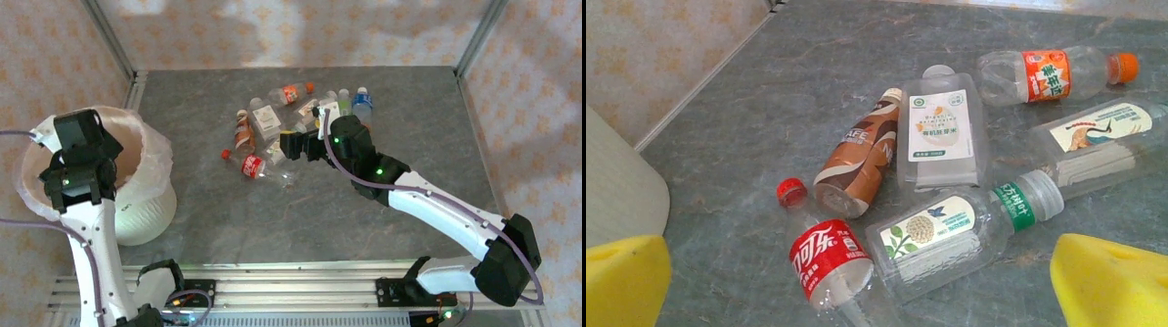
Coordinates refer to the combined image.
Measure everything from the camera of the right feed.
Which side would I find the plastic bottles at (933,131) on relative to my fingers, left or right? From what I can see, right.
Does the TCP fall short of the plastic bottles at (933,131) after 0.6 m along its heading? nope
